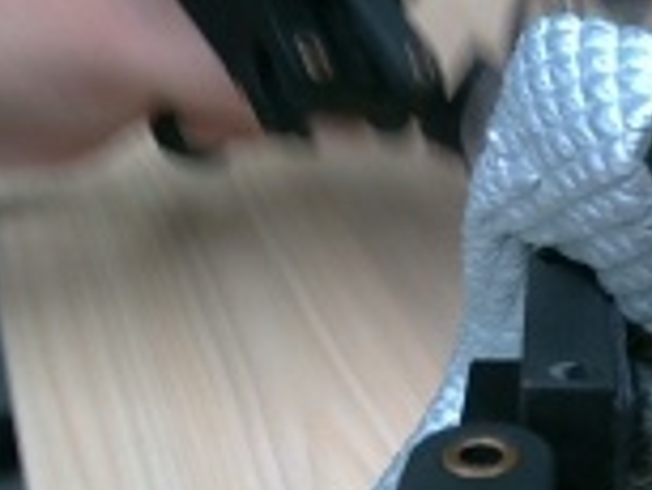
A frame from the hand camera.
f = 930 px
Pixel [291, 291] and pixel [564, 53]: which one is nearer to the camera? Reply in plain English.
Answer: That would be pixel [564, 53].
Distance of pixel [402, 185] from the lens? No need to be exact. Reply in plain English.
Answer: 0.31 m from the camera.
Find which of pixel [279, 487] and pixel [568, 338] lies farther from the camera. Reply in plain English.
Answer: Pixel [279, 487] is more distant.
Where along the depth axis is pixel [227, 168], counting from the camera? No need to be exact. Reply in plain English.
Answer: Estimated at 0.34 m.
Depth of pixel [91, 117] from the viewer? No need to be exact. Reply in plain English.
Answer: Pixel [91, 117] sits about 0.26 m away.
